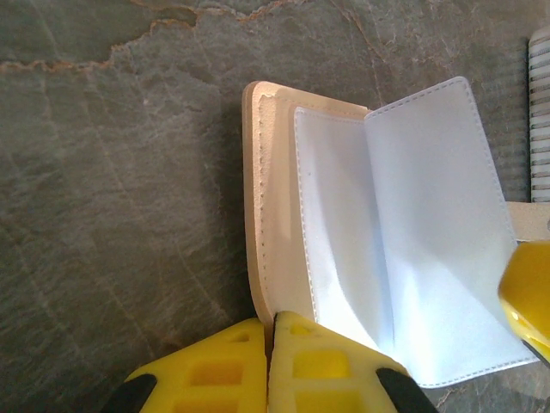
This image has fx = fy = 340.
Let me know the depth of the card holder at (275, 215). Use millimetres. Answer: 91 mm
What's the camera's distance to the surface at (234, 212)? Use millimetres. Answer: 91 mm
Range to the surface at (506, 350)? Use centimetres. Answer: 9.7 cm
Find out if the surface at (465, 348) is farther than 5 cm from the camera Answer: Yes
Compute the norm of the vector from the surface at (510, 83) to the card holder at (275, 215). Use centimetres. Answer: 25.0 cm
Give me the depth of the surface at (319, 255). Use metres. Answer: 0.100 m
